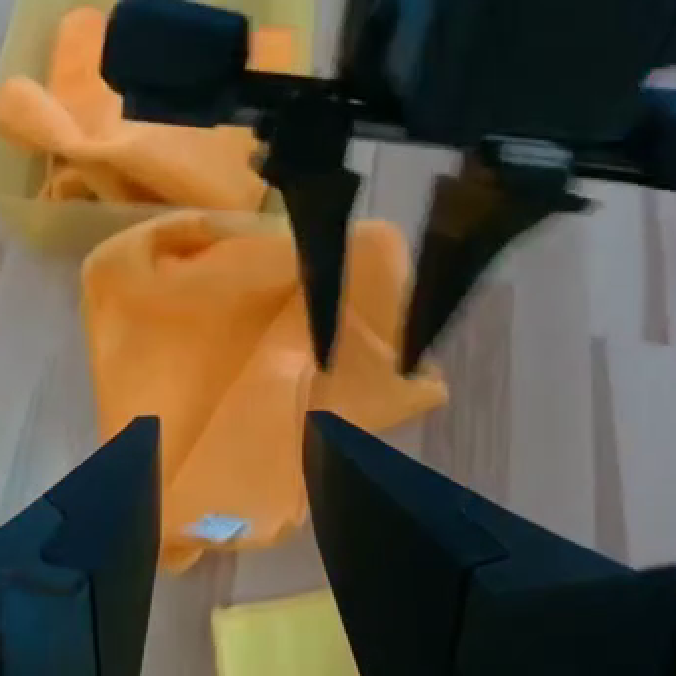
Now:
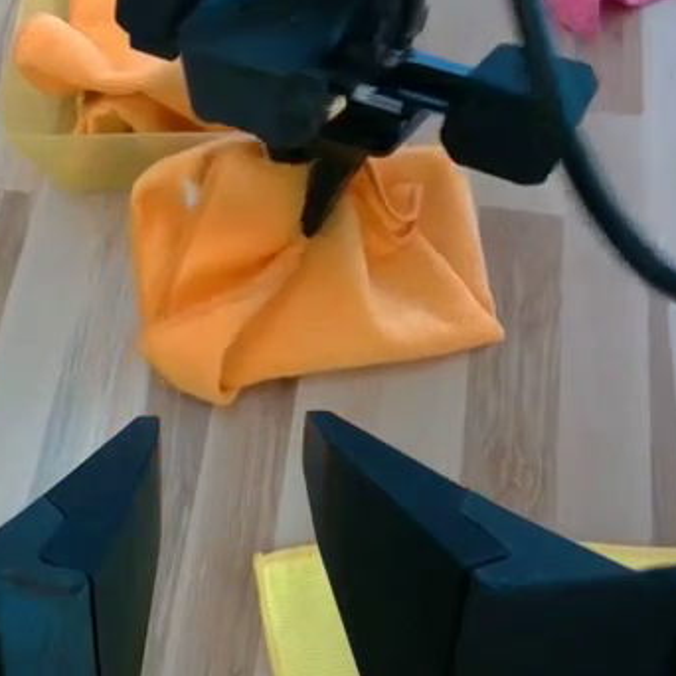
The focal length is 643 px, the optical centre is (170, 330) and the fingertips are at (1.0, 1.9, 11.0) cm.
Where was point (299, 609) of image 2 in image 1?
[256, 663]
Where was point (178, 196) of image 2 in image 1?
[131, 268]
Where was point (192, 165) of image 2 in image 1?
[149, 236]
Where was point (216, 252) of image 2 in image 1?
[170, 320]
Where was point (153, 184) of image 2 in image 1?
[106, 256]
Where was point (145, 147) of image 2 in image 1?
[105, 215]
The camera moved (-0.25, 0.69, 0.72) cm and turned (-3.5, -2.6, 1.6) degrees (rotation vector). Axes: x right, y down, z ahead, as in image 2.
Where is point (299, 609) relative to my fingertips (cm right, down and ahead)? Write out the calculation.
Same point in image 1: (256, 663)
Lens distortion: small
Corrected for the turn = (256, 663) rotated by (3.5, 2.6, -1.6) degrees = (292, 614)
Parallax in x = 292 - 299 = -7 px, too small to triangulate
Depth by eye ≈ 30.4 cm
Right of the camera = (x - centre x) × depth / focal length = (299 - 170) × 30.4 / 643 = 6.1 cm
Down from the camera = (y - centre y) × depth / focal length = (609 - 330) × 30.4 / 643 = 13.2 cm
From the fingertips = (right, down, depth) - fingertips = (6.1, 13.2, 30.4) - (1.0, 1.9, 11.0) = (5.1, 11.3, 19.4) cm
Is that point where the fingertips would close? no
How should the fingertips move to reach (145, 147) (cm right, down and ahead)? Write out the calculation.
Same point in image 1: (105, 215)
Lens distortion: too large to triangulate
Depth by eye ≈ 34.9 cm
Right of the camera = (x - centre x) × depth / focal length = (145 - 170) × 34.9 / 643 = -1.4 cm
Down from the camera = (y - centre y) × depth / focal length = (147 - 330) × 34.9 / 643 = -9.9 cm
From the fingertips = (right, down, depth) - fingertips = (-1.4, -9.9, 34.9) - (1.0, 1.9, 11.0) = (-2.4, -11.8, 23.9) cm
Is that point where the fingertips would close? no
